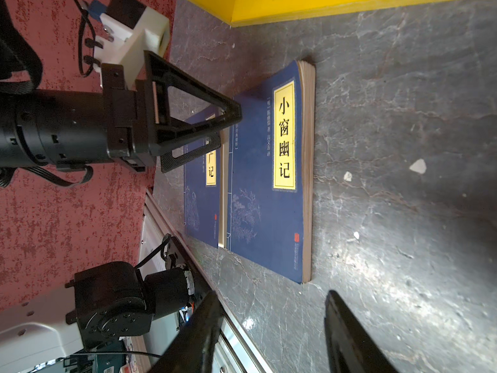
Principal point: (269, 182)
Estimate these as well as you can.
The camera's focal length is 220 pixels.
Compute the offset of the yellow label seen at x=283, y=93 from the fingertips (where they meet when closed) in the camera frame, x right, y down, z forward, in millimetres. [16, -129, 115]
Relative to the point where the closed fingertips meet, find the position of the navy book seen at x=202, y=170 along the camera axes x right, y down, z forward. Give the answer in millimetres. [-99, -67, 238]
